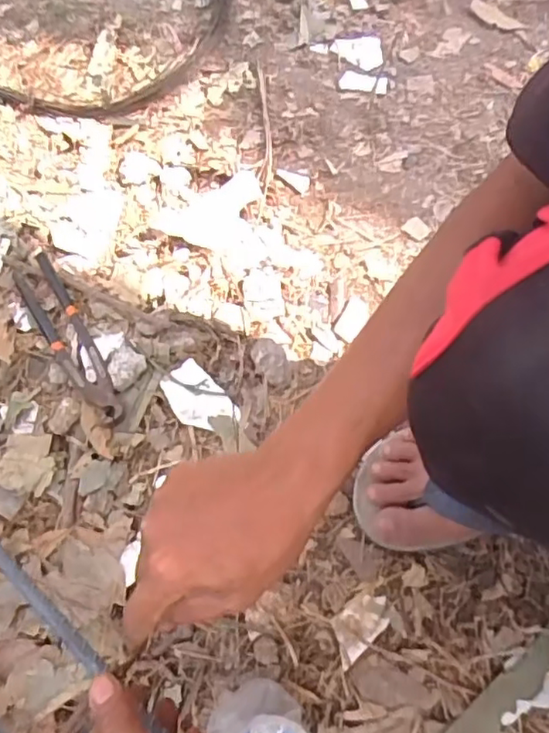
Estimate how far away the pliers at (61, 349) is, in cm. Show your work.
Edge pixels: (34, 256), (120, 418)
True span across the line of sight ≈ 19.3 cm
Apparent span = sqrt((120 - 34)^2 + (418 - 256)^2) = 183 px
Focal length ≈ 610 px
Distance = focal length * true span / apparent span = 610 * 19.3 / 183 = 64.3 cm
